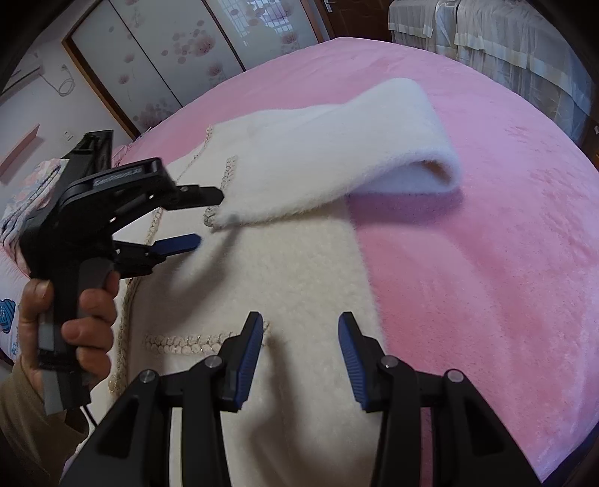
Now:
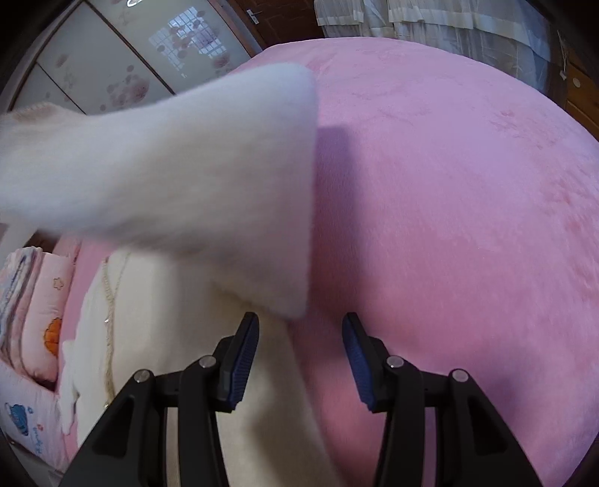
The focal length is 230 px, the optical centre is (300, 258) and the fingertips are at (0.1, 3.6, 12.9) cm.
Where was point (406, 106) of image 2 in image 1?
[447, 105]
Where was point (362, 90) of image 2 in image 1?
[418, 89]
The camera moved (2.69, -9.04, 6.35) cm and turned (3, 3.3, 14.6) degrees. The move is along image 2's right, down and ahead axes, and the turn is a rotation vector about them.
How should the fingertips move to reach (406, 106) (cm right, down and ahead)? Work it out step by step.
In image 1: (447, 105)
Lens distortion: too large to triangulate
Depth by eye ≈ 16.7 cm
Right of the camera ≈ 10.1 cm
Down from the camera ≈ -14.5 cm
From the fingertips = (right, down, depth) − fingertips = (10.1, -14.5, 16.7) − (0.1, 3.6, 12.9) = (10.0, -18.1, 3.8) cm
Between the fingers? no
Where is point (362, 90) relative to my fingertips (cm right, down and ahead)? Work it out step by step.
In image 1: (418, 89)
Lens distortion: too large to triangulate
Depth by eye ≈ 21.1 cm
Right of the camera ≈ 7.4 cm
Down from the camera ≈ -19.7 cm
From the fingertips = (right, down, depth) − fingertips = (7.4, -19.7, 21.1) − (0.1, 3.6, 12.9) = (7.3, -23.3, 8.2) cm
Between the fingers? no
